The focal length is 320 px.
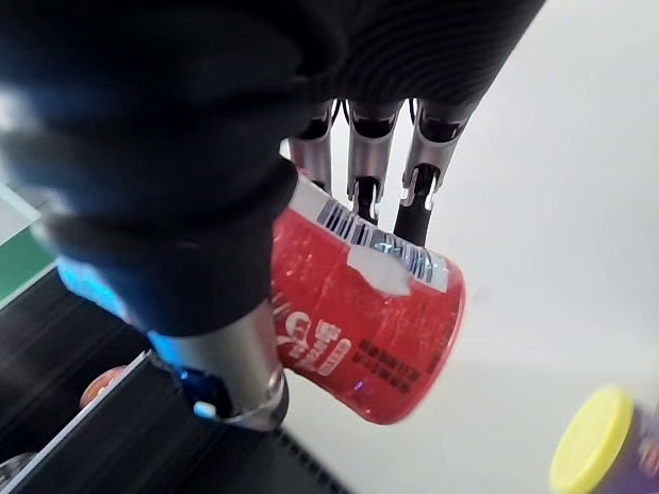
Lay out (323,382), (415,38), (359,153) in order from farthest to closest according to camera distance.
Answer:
1. (359,153)
2. (323,382)
3. (415,38)

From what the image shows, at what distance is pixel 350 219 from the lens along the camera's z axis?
10.0 cm

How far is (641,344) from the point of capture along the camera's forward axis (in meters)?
0.460

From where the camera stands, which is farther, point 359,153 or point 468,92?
point 359,153

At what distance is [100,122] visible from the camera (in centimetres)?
4.3

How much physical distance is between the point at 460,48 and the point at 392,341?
0.072 meters

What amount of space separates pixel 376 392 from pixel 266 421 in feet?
0.103

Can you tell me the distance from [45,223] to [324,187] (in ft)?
0.371

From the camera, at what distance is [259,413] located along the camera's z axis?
0.082 m

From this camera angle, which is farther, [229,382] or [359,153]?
[359,153]

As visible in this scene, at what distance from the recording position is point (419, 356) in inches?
3.58

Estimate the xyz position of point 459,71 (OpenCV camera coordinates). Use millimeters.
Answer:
(30, -41, 77)

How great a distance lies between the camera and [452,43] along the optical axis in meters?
0.069

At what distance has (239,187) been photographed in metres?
0.056

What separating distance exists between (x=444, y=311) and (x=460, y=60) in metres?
0.065

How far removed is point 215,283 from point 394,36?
0.198 ft

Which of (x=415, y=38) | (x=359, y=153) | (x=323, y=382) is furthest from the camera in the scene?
(x=359, y=153)

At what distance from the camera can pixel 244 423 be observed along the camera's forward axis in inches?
3.23

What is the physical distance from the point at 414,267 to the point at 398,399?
0.039 metres

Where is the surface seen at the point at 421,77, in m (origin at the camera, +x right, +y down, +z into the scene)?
(0.022, -0.040, 0.078)

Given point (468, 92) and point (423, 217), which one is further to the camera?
point (423, 217)

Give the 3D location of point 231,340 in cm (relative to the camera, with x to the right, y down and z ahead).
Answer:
(-2.2, 2.1, 7.0)

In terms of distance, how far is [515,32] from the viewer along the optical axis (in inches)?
2.76
